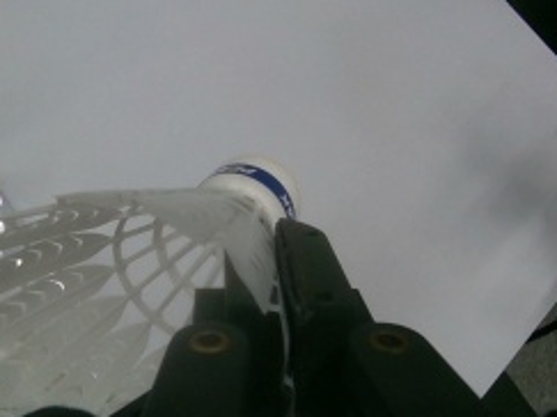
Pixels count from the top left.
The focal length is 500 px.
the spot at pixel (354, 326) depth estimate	77 millimetres
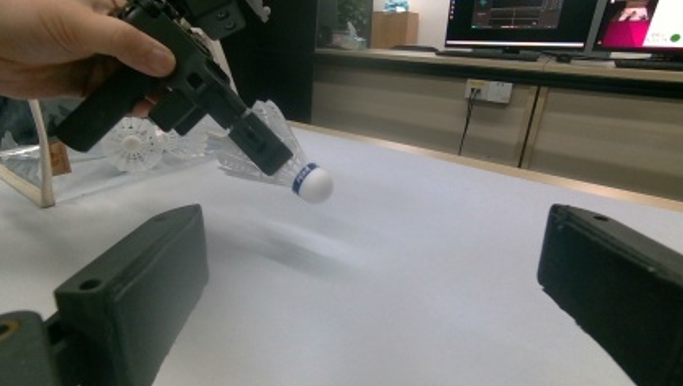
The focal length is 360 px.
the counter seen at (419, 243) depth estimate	292 millimetres
